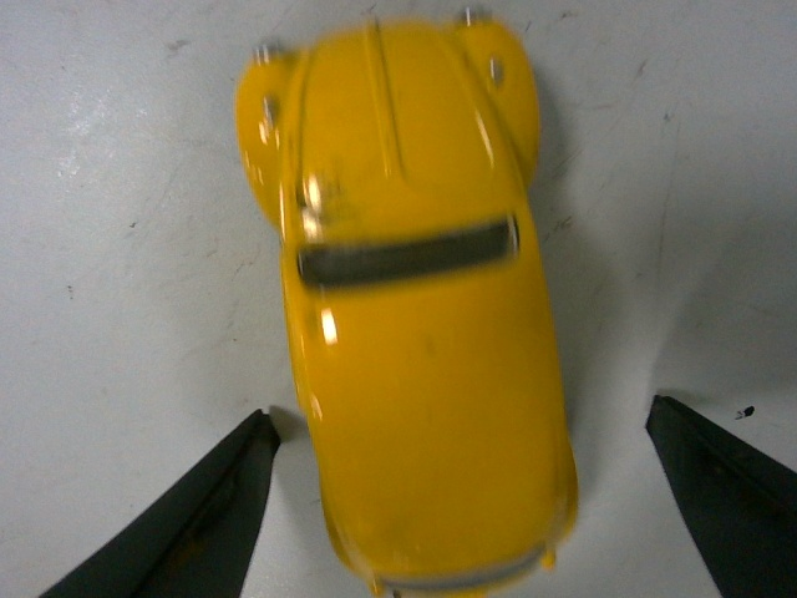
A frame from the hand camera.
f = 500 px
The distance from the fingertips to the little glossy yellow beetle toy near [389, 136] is 5.6 cm.
